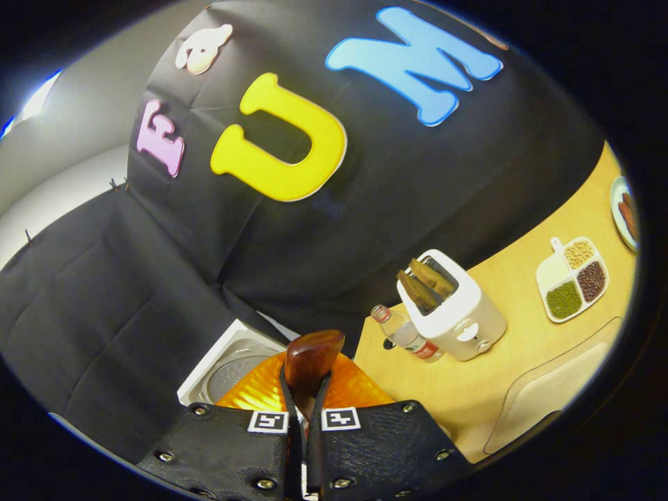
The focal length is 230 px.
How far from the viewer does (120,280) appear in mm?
609

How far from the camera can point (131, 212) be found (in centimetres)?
57.6

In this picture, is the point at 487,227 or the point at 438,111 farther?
the point at 487,227

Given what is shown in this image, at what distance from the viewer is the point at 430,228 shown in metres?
0.486

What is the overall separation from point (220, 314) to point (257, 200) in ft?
1.433

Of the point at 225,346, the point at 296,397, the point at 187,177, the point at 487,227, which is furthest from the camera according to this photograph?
the point at 187,177

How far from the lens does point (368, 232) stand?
1.769ft

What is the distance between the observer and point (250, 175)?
510mm

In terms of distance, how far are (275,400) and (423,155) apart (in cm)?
48.1

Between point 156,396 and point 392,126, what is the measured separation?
133.9cm

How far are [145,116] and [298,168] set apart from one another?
70.1 cm

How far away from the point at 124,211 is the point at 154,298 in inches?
16.14

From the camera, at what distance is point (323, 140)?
427 millimetres

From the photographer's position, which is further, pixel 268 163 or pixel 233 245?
pixel 233 245

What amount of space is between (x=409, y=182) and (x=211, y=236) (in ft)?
1.866

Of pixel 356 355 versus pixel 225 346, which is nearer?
pixel 225 346

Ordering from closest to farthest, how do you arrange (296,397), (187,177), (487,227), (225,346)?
1. (296,397)
2. (225,346)
3. (487,227)
4. (187,177)

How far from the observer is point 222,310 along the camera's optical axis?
64.1cm

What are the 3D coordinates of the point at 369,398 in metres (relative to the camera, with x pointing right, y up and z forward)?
(0.019, -0.074, 0.080)

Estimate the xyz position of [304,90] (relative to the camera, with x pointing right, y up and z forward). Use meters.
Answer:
(-0.047, 0.389, 0.363)

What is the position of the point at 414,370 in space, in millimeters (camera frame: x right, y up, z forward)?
(191, -301, 416)

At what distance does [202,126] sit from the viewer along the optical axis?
0.461 m

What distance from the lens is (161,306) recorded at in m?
0.615
